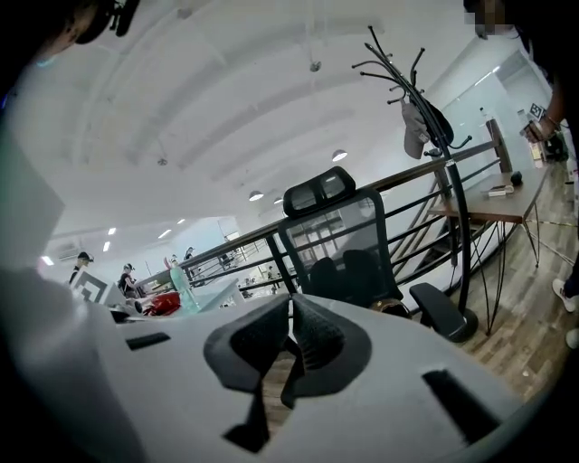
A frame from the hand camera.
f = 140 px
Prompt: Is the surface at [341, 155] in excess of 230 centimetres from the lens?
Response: Yep

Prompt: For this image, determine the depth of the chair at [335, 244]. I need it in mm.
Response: Approximately 600 millimetres

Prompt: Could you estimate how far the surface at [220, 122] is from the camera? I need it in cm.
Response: Approximately 235.9 centimetres

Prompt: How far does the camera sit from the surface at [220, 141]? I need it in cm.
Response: Approximately 286.8 centimetres

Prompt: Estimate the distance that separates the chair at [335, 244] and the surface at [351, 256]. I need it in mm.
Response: Approximately 89 millimetres

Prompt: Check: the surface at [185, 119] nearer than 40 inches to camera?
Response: Nope

